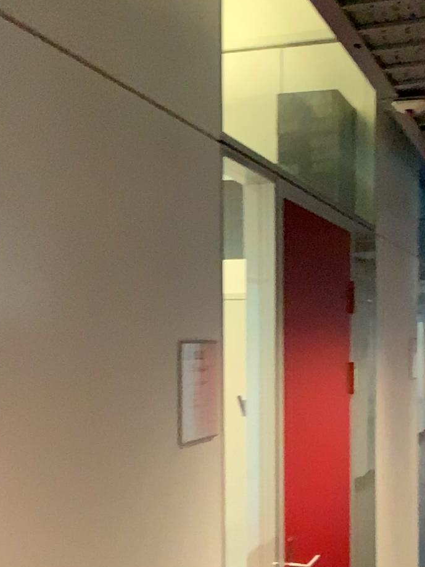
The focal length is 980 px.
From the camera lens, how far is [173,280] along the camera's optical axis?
6.74 feet

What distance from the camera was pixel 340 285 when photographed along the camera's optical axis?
3482mm

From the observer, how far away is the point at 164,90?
79.8 inches

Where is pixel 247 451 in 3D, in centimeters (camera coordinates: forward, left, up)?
(265, -10, -46)

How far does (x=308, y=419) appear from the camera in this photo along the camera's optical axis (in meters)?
3.15

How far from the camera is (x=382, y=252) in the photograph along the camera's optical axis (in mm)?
4554

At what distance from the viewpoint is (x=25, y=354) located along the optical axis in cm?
146

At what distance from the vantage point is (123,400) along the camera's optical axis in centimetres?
179

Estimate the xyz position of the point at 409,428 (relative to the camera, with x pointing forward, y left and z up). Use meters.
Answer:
(4.90, -0.99, -0.73)

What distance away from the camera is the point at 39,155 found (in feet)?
4.98

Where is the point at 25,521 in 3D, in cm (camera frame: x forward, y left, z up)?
(143, 27, -35)

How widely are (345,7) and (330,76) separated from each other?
2.72 m

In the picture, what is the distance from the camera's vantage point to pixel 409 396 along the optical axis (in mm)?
4894
